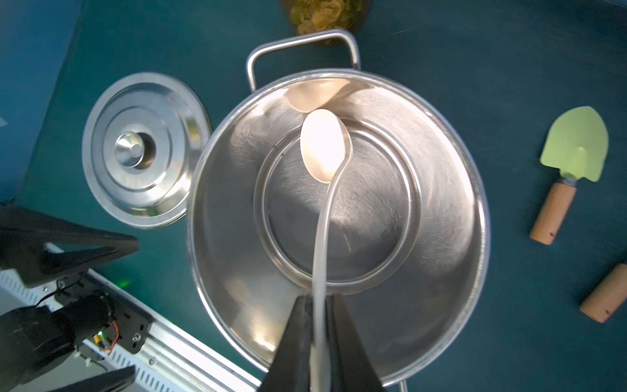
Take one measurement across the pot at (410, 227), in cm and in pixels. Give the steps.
Actual size ~ 25.2 cm
Opposite edges: (191, 185), (489, 223)
Size in pixels = sqrt((489 - 191)**2 + (223 - 185)**2) = 300 px
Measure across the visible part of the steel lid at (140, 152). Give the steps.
Actual size ~ 26.0 cm
Opposite edges: (119, 219), (165, 75)
Size in pixels = sqrt((165 - 119)**2 + (219 - 75)**2) = 151 px
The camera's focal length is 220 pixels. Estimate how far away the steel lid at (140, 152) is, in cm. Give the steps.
Distance from the camera = focal length * actual size / size in pixels = 220 * 26.0 / 151 = 37.9 cm
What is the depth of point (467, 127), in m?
0.332
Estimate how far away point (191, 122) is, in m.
0.375
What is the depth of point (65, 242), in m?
0.172
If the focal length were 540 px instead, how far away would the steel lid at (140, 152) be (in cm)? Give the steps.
Distance from the camera = focal length * actual size / size in pixels = 540 * 26.0 / 151 = 93.0 cm
